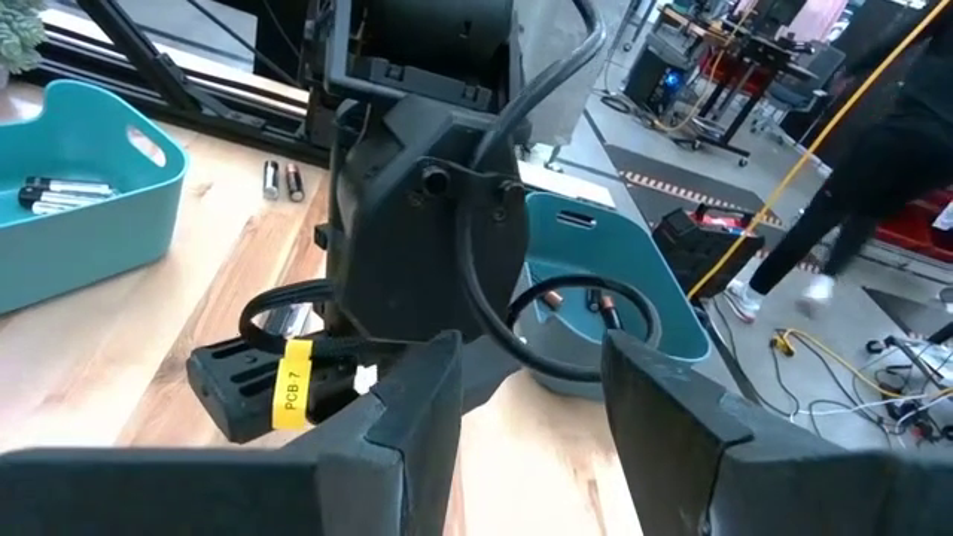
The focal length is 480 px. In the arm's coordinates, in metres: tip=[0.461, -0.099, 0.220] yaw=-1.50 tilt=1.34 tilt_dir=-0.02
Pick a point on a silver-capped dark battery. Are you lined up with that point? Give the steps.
Silver-capped dark battery: pixel (270, 176)
Where the gripper would land if lowered straight down: below the image
Offset right in the image ≈ -0.165 m
Offset up in the image ≈ 0.365 m
Image right, in the arm's axes = (cos(yaw), sin(yaw)) = (cos(-1.50), sin(-1.50)) = (0.071, -0.997)
Image up, in the arm's axes = (-sin(yaw), cos(yaw)) = (0.997, 0.071)
Move = offset right · image right + offset up · image up = -0.165 · (0.071, -0.997) + 0.365 · (0.997, 0.071) = (0.352, 0.190) m
New position = tip + move = (0.461, -0.099) + (0.352, 0.190) = (0.813, 0.091) m
Distance to move = √(0.352² + 0.190²) = 0.400 m
Lined up (within 0.02 m)? 0.400 ≥ 0.02, so no
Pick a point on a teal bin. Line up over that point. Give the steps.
Teal bin: pixel (67, 247)
Where the gripper would land if lowered straight down: below the image
Offset right in the image ≈ -0.219 m
Offset up in the image ≈ 0.167 m
Image right, in the arm's axes = (cos(yaw), sin(yaw)) = (cos(-1.50), sin(-1.50)) = (0.071, -0.997)
Image up, in the arm's axes = (-sin(yaw), cos(yaw)) = (0.997, 0.071)
Move = offset right · image right + offset up · image up = -0.219 · (0.071, -0.997) + 0.167 · (0.997, 0.071) = (0.151, 0.230) m
New position = tip + move = (0.461, -0.099) + (0.151, 0.230) = (0.612, 0.131) m
Distance to move = √(0.151² + 0.230²) = 0.275 m
Lined up before the move (within 0.02 m)? 0.275 ≥ 0.02, so no
